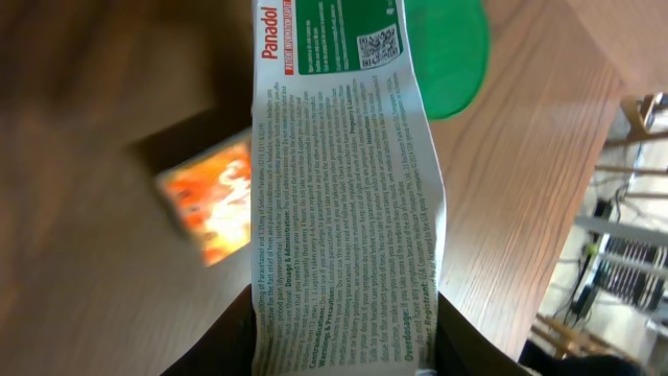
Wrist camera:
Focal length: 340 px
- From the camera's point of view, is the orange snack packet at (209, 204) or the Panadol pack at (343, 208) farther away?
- The orange snack packet.
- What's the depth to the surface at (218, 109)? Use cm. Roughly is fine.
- 19 cm.
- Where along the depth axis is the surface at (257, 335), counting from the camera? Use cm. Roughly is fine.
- 8 cm.
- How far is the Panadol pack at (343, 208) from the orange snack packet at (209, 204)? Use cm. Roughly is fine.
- 11 cm.
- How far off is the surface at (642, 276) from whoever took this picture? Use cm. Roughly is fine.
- 176 cm.
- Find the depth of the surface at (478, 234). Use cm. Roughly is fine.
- 31 cm.
